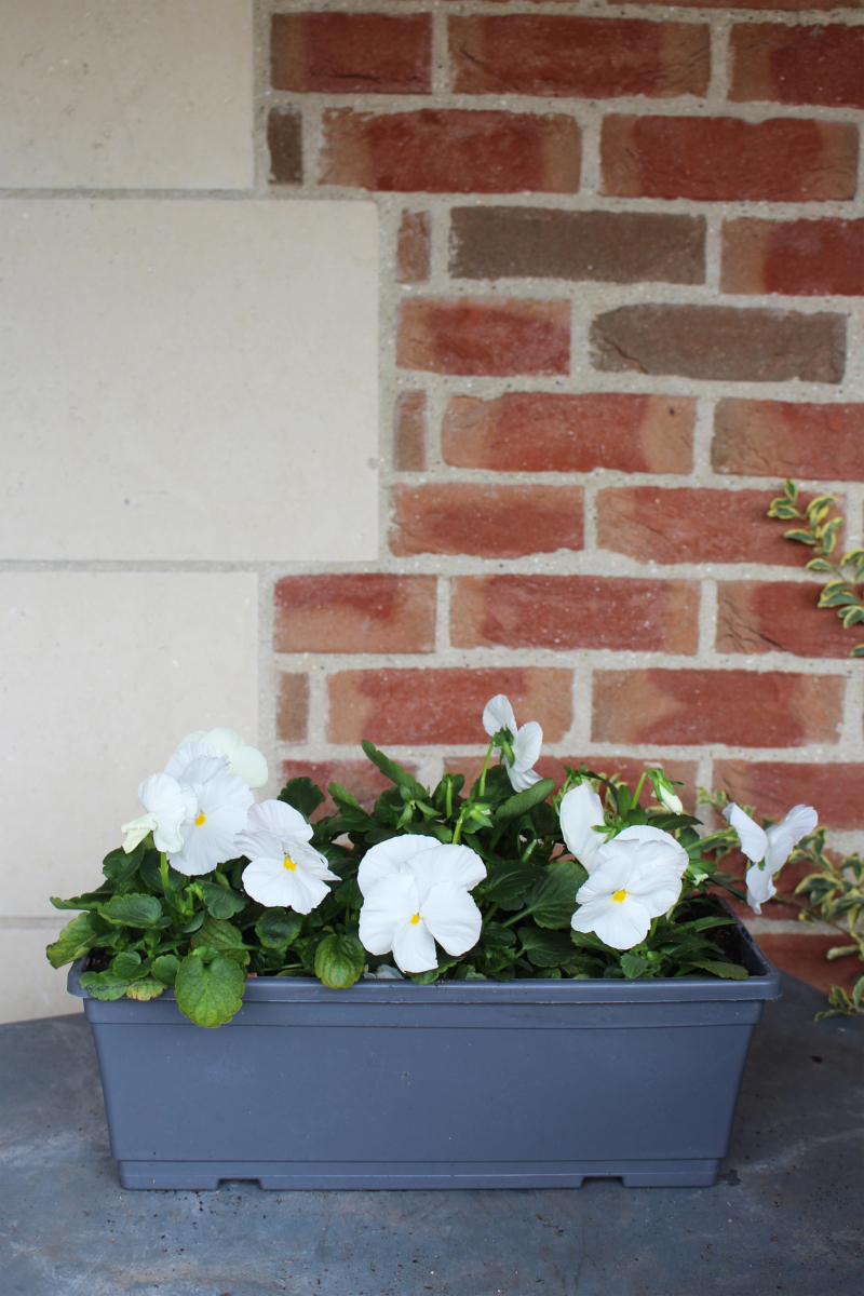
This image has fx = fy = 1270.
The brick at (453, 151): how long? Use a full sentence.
The overall length of the brick at (453, 151) works out to 7.9 inches.
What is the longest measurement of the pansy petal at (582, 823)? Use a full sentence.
From one end to the other, the pansy petal at (582, 823) is roughly 2.1 inches.
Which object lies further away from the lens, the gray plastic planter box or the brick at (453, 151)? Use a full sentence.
Between the gray plastic planter box and the brick at (453, 151), the one lying at greater depth is the brick.
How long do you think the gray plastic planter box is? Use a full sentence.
A ruler laid along the gray plastic planter box would read about 15.0 inches.
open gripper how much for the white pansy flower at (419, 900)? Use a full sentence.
The physical width of the white pansy flower at (419, 900) comes out to 2.7 inches.
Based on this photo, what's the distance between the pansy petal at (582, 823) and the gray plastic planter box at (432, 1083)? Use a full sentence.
Going straight from the pansy petal at (582, 823) to the gray plastic planter box at (432, 1083) covers 7.1 inches.
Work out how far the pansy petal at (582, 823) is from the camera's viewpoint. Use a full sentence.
From the viewpoint of this photo, the pansy petal at (582, 823) is 29.4 inches away.
